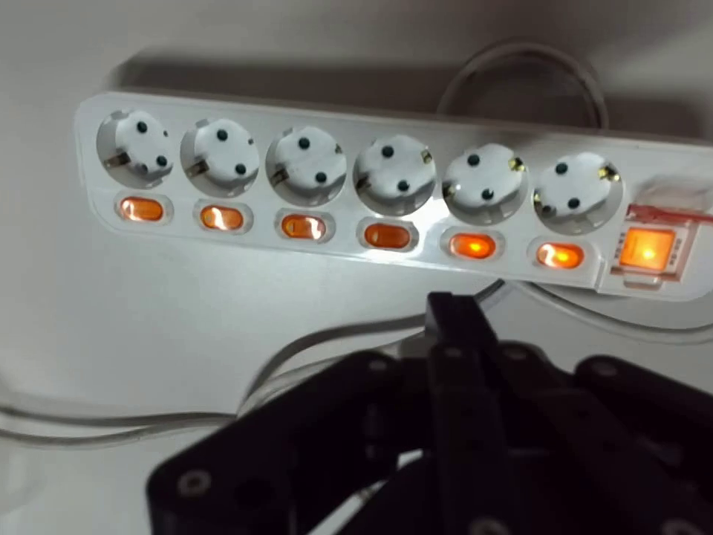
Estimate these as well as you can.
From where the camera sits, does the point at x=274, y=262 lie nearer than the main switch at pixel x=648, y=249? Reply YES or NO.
NO
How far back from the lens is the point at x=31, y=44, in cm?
28.8 centimeters
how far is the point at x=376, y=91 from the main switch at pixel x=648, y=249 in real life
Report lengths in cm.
15.6 centimeters
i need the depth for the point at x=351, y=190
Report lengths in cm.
26.1 centimeters
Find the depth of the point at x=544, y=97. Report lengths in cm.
28.3 centimeters
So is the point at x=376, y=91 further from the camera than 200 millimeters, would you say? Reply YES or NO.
YES
